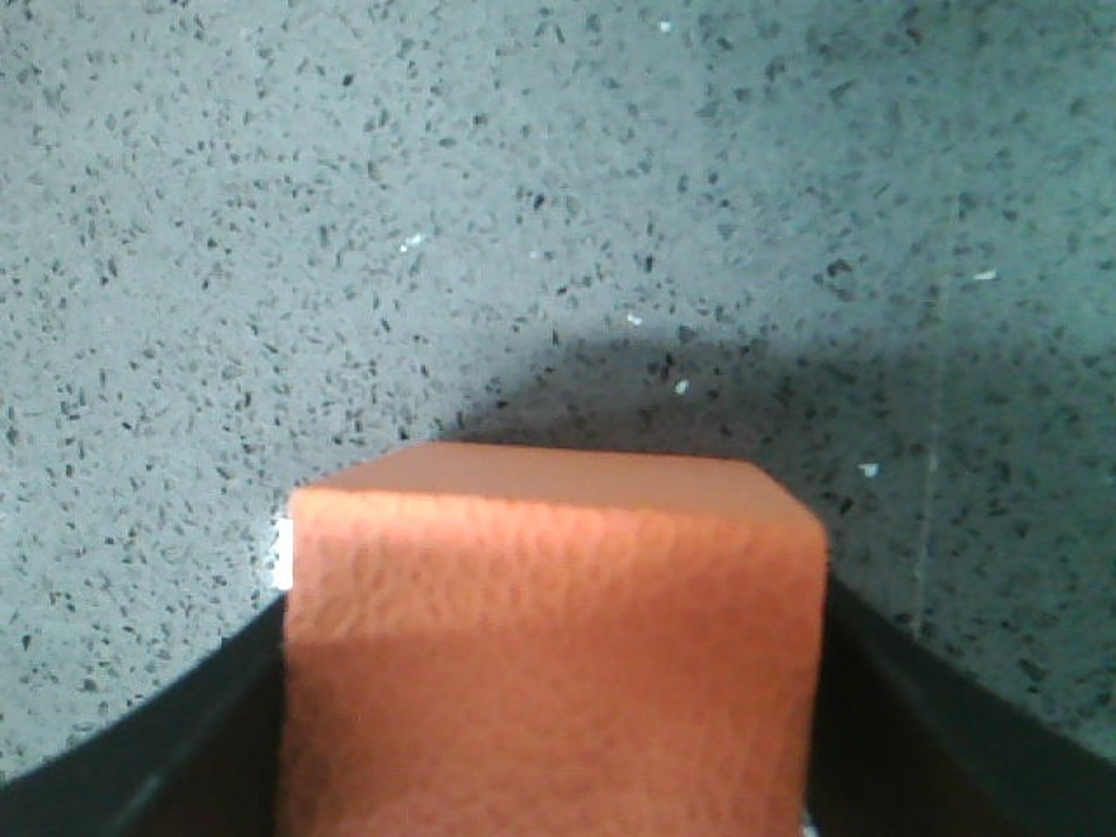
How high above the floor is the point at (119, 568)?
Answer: Its height is 0.0 centimeters.
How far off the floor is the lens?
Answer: The camera is at 15.6 centimeters.
